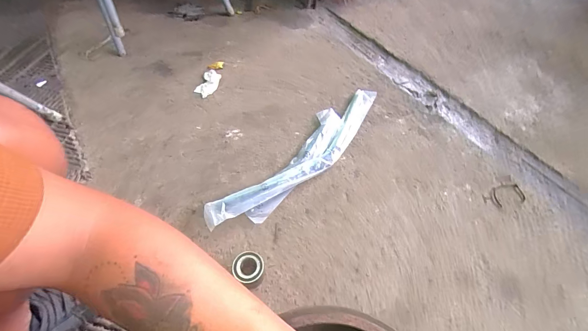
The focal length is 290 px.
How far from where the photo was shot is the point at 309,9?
3.702 ft

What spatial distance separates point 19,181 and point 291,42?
95.2 cm

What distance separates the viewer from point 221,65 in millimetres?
901

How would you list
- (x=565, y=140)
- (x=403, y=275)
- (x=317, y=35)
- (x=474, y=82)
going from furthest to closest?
1. (x=317, y=35)
2. (x=474, y=82)
3. (x=565, y=140)
4. (x=403, y=275)

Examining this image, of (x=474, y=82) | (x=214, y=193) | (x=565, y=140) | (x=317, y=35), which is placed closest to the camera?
(x=214, y=193)

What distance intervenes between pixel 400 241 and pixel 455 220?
0.141 meters

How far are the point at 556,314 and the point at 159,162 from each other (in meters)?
0.881

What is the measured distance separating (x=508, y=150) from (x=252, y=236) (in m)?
0.701

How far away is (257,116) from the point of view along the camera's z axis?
813 millimetres

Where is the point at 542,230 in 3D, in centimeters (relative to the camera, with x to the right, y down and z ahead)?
(54.1, 14.3, 63.1)

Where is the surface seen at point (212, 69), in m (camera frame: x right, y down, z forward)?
(-0.247, -0.293, 0.884)

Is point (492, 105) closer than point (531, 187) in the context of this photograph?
No

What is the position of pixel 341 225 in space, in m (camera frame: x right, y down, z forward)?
(0.102, 0.130, 0.624)

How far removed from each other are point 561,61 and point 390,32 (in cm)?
57.4

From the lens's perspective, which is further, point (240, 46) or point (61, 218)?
point (240, 46)

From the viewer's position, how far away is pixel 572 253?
60.4 cm

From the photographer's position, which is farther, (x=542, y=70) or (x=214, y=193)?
(x=542, y=70)

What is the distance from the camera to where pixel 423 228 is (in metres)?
0.631

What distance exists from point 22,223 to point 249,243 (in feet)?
1.464

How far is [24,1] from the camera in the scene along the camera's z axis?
1055mm

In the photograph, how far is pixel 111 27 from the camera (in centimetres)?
81.3

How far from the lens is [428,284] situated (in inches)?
22.27

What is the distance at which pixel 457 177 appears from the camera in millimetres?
700
